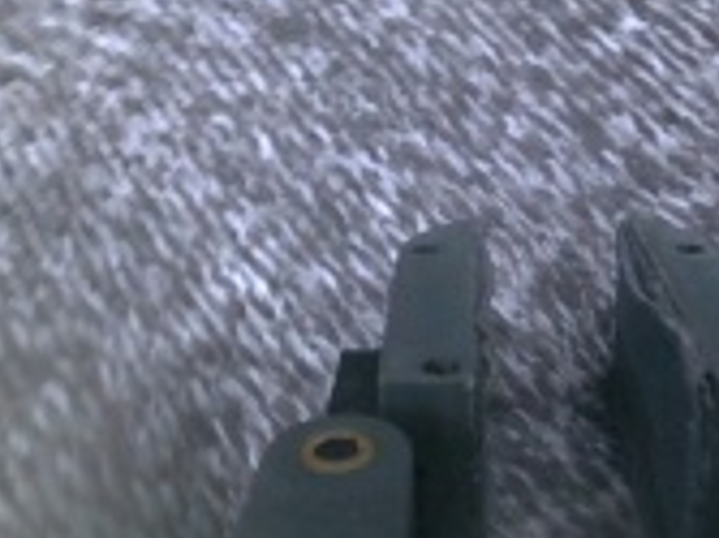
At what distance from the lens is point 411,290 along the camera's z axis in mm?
86

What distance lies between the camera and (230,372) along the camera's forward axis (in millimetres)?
102

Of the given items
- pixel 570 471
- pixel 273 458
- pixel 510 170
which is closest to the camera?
pixel 273 458

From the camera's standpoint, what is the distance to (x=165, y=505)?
0.316ft

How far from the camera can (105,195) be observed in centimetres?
11.9

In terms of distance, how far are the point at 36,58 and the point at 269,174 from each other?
43mm

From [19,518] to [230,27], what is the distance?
0.075 meters

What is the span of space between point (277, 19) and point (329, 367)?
0.062 meters

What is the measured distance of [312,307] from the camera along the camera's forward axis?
0.346 feet

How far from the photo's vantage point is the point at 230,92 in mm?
130

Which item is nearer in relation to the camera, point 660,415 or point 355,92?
point 660,415

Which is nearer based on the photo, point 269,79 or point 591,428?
point 591,428

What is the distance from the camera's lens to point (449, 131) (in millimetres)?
120

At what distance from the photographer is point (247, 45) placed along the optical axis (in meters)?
0.137

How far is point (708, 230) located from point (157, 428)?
65 millimetres

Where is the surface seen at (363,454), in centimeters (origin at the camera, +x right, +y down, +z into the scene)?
(0.1, 1.3, 6.9)

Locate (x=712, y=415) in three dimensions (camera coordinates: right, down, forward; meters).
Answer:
(0.027, 0.011, 0.069)

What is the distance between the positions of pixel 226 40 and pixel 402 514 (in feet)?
0.304

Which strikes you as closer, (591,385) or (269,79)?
(591,385)

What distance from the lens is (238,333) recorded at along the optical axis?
0.104 meters

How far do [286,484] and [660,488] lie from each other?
0.113ft

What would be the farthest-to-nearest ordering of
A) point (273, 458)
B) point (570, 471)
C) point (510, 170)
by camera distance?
point (510, 170) → point (570, 471) → point (273, 458)

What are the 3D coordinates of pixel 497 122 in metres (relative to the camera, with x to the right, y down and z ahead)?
(0.018, -0.019, 0.120)
